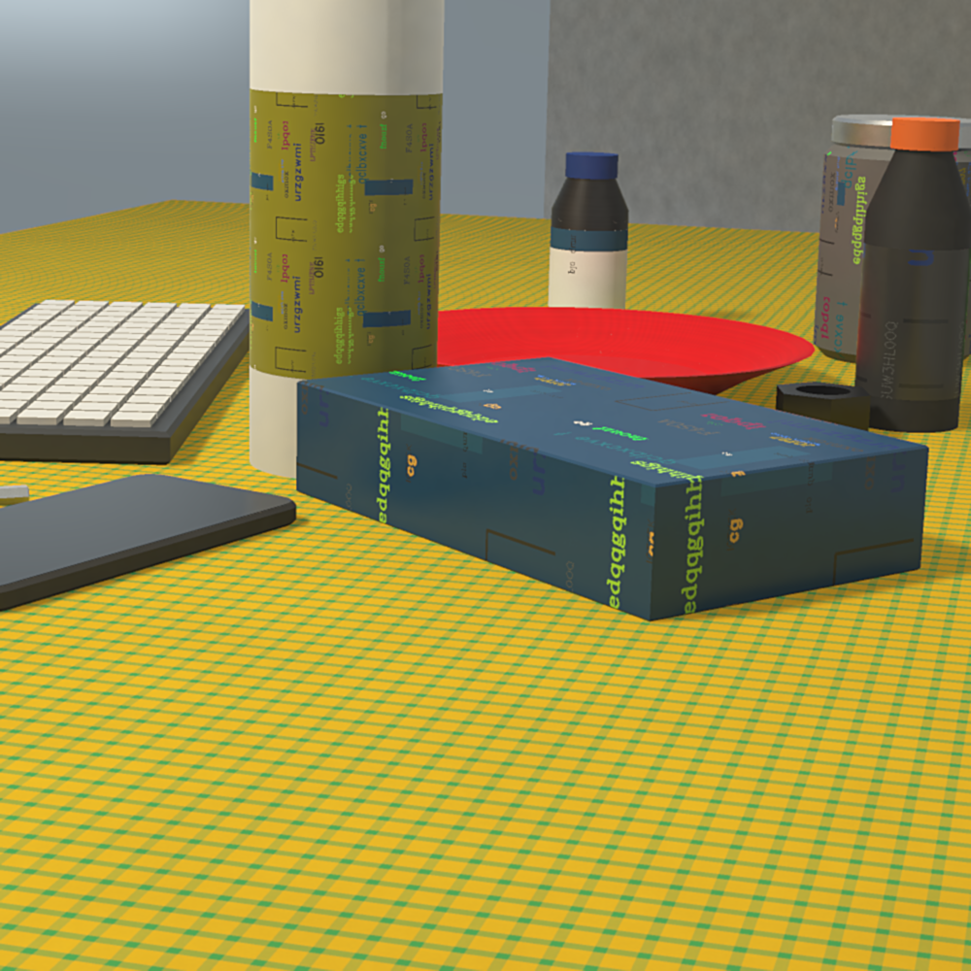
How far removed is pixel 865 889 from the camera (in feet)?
1.528

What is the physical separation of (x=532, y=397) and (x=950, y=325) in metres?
0.261

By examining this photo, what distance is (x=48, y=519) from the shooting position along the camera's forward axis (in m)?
0.739

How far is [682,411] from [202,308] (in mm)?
475

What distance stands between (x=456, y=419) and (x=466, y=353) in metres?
0.373

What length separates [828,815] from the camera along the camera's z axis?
50.9cm

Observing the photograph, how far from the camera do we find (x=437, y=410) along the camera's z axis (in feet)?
2.507

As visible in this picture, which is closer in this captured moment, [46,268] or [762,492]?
[762,492]

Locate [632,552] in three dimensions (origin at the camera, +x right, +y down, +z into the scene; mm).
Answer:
(46, 21, 666)

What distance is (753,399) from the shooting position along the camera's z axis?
1.047 meters

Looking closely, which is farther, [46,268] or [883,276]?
[46,268]

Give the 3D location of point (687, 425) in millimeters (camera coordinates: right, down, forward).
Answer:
(70, -21, 748)

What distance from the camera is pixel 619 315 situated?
117.4 cm

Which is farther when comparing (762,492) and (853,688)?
(762,492)

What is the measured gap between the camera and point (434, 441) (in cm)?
74.7

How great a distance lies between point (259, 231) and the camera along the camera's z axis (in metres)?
0.842

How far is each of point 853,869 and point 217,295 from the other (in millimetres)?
942
